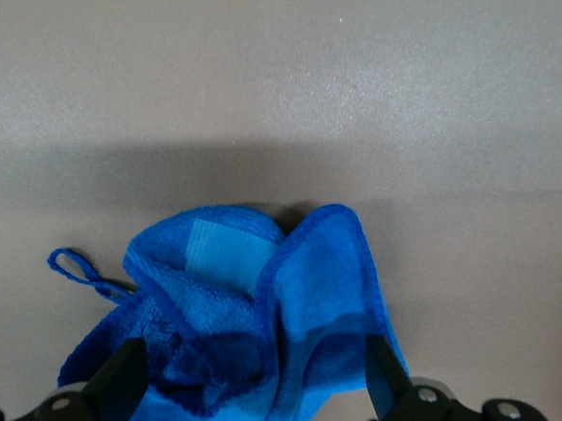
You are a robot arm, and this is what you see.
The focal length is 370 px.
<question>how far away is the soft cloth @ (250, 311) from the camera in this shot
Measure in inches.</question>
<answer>~5.6 inches.</answer>
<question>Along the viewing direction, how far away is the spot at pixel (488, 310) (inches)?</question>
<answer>~6.7 inches.</answer>
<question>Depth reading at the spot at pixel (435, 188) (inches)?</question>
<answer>~6.3 inches.</answer>
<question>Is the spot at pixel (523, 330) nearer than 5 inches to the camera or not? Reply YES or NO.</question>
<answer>NO.</answer>
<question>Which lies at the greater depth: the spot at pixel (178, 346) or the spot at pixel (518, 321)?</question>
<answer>The spot at pixel (518, 321).</answer>
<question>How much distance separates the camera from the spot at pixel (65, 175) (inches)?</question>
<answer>~6.5 inches.</answer>
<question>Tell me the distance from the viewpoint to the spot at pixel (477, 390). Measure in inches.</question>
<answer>~7.0 inches.</answer>
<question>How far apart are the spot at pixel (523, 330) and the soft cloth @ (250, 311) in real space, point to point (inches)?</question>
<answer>~5.1 inches.</answer>
